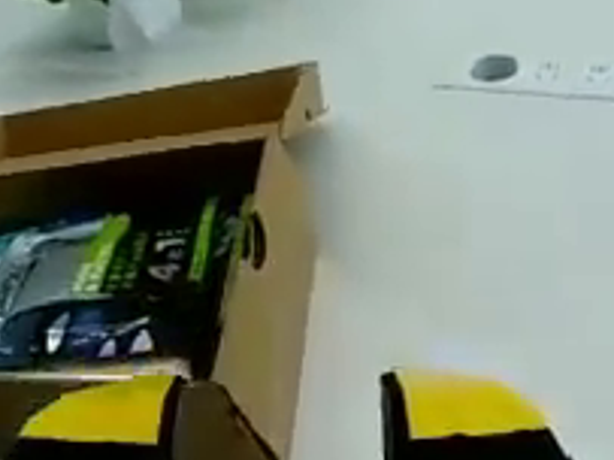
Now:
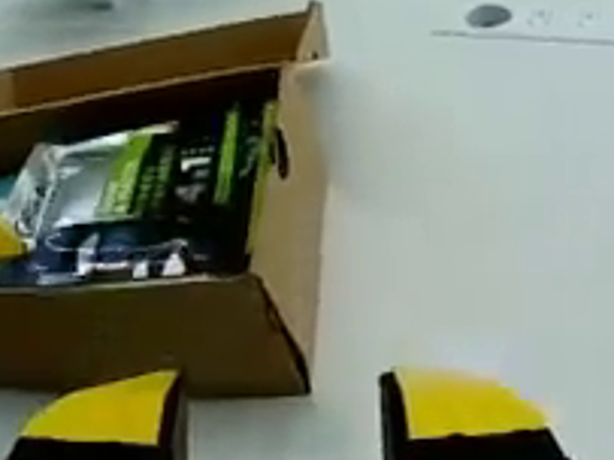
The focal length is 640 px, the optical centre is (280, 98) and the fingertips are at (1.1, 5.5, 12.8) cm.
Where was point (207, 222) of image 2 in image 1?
[179, 301]
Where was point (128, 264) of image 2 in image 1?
[97, 340]
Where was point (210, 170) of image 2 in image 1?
[185, 252]
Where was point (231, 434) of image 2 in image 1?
out of view
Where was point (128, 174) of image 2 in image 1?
[101, 256]
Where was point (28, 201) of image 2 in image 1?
[2, 283]
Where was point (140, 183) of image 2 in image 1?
[113, 264]
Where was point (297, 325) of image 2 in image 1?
[271, 420]
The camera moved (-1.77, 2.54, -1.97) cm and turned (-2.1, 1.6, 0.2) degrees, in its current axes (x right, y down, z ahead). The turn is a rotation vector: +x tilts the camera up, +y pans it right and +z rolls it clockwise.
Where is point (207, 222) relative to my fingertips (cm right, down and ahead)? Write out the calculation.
Same point in image 1: (179, 301)
Lens distortion: too large to triangulate
Estimated depth ≈ 29.2 cm
Right of the camera = (x - centre x) * depth / focal length = (207 - 280) * 29.2 / 640 = -3.3 cm
Down from the camera = (y - centre y) * depth / focal length = (222 - 98) * 29.2 / 640 = 5.7 cm
From the fingertips = (right, down, depth) - fingertips = (-3.3, 5.7, 29.2) - (1.1, 5.5, 12.8) = (-4.4, 0.2, 16.4) cm
Between the fingers? no
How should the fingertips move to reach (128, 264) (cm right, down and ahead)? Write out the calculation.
Same point in image 1: (97, 340)
Lens distortion: too large to triangulate
Estimated depth ≈ 27.8 cm
Right of the camera ≈ -6.9 cm
Down from the camera ≈ 7.5 cm
From the fingertips = (right, down, depth) - fingertips = (-6.9, 7.5, 27.8) - (1.1, 5.5, 12.8) = (-8.0, 2.0, 15.0) cm
Between the fingers? no
